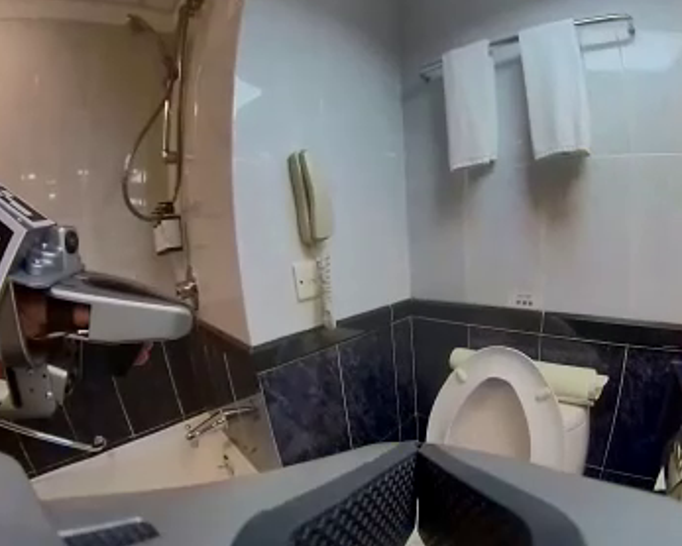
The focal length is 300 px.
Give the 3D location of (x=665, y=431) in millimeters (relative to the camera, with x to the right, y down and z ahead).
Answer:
(795, 404, 399)

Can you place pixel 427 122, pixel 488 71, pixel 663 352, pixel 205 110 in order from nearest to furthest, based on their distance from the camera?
pixel 663 352 → pixel 488 71 → pixel 205 110 → pixel 427 122

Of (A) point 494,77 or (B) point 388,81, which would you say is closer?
(A) point 494,77

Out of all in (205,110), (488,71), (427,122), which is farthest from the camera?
(427,122)

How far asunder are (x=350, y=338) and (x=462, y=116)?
691mm

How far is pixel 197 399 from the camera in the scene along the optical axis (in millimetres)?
1267

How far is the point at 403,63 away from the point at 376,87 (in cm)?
18.7

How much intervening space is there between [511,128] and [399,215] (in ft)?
1.450

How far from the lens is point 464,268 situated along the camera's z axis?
2.762 feet

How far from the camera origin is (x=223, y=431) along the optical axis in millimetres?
1120

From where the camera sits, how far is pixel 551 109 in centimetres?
52.1

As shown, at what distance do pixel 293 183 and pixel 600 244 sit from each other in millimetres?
756

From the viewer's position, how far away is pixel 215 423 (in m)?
1.052

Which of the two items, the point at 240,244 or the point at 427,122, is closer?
the point at 240,244

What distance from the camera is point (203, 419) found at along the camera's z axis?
3.770 feet

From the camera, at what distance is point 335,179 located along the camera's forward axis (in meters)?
0.797

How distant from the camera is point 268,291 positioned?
691mm

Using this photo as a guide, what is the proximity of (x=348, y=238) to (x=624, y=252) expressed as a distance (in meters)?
0.717

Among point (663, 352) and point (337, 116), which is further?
point (337, 116)

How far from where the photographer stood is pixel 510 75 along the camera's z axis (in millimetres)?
653

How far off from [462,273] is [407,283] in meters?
0.215

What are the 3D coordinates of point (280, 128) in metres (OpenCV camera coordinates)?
(-0.153, -0.338, 0.687)

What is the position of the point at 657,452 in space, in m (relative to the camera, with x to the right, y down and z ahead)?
(0.800, 0.478, 0.408)
